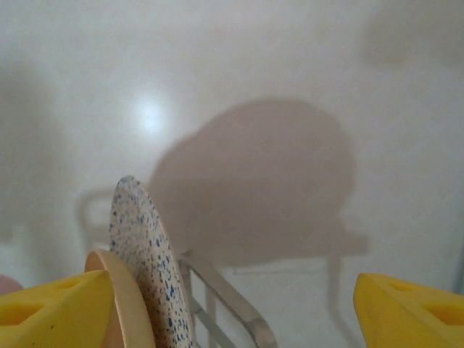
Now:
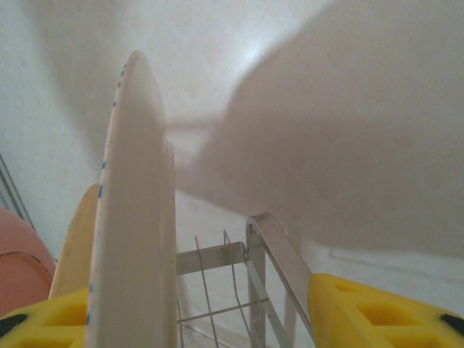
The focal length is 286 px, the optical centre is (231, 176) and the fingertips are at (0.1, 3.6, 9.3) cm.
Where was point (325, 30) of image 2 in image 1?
[213, 132]
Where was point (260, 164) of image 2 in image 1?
[179, 215]
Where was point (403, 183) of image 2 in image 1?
[270, 216]
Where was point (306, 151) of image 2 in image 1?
[210, 203]
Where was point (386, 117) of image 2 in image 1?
[255, 179]
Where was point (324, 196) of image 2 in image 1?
[225, 232]
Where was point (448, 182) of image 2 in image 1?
[293, 212]
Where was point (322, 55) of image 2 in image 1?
[213, 145]
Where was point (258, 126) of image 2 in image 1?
[176, 190]
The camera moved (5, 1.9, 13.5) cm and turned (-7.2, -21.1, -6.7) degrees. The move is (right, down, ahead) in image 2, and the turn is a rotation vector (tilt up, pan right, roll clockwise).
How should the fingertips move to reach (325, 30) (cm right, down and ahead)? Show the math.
Same point in image 1: (213, 132)
Lens distortion: small
With the camera's turn undone = (213, 132) rotated by (7.2, 21.1, 6.7) degrees = (330, 95)
Shift in y = 95 − 30 = 65 px
Pixels from centre = 95 − 176 = -81 px
Depth = (focal length × move down − pixels from centre × move ahead) / shift = (286 × 1.9 − (-81) × 13.5) / 65 = (543.4 − (-1093.5)) / 65 = 1636.9 / 65 = 25.2 cm
Right of the camera ≈ 8.3 cm
Down from the camera ≈ -13.1 cm
From the fingertips = (right, down, depth) − fingertips = (8.3, -13.1, 25.2) − (0.1, 3.6, 9.3) = (8.2, -16.7, 15.9) cm
Would the fingertips close on that exact spot? no
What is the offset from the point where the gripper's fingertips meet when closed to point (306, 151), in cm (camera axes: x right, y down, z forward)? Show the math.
Same point in image 1: (210, 203)
Lens distortion: small
With the camera's turn undone = (210, 203) rotated by (7.2, 21.1, 6.7) degrees = (317, 171)
Shift in y = 171 − 151 = 20 px
Pixels from centre = 171 − 176 = -5 px
Depth = (focal length × move down − pixels from centre × move ahead) / shift = (286 × 1.9 − (-5) × 13.5) / 20 = (543.4 − (-67.5)) / 20 = 610.9 / 20 = 30.5 cm
Right of the camera = (x − centre x) × depth / focal length = (306 − 231) × 30.5 / 286 = 8.0 cm
Down from the camera = (y − centre y) × depth / focal length = (151 − 176) × 30.5 / 286 = -2.7 cm
From the fingertips = (right, down, depth) − fingertips = (8.0, -2.7, 30.5) − (0.1, 3.6, 9.3) = (7.9, -6.3, 21.2) cm
Would the fingertips close on that exact spot? no
